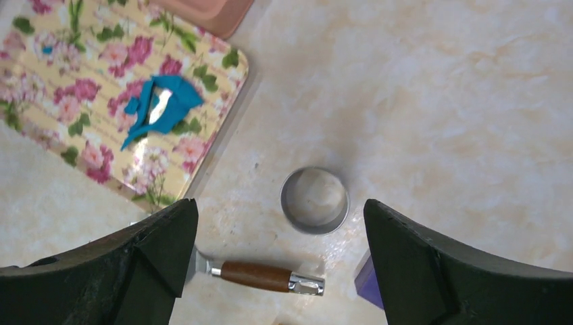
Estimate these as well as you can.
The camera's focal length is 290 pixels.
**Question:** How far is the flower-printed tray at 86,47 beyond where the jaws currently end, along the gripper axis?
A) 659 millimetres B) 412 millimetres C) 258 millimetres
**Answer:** C

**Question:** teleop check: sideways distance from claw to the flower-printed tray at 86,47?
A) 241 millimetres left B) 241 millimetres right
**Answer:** A

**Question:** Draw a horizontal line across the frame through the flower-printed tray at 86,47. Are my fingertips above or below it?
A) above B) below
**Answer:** B

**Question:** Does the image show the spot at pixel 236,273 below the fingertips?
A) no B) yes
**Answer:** B

